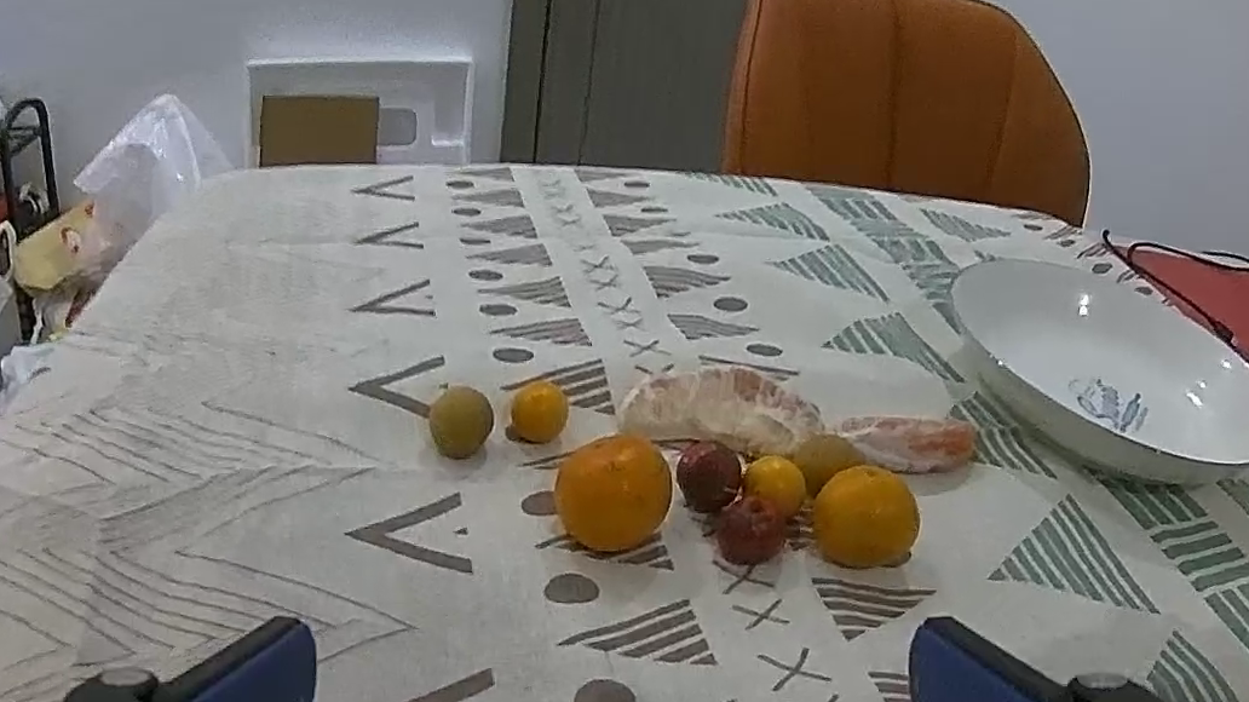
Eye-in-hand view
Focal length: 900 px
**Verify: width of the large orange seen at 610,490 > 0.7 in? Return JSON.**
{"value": true}

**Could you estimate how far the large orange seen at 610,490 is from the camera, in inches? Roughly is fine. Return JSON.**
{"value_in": 12}

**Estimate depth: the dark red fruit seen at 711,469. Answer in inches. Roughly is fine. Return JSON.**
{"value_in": 13}

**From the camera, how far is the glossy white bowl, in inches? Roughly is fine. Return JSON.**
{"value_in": 18}

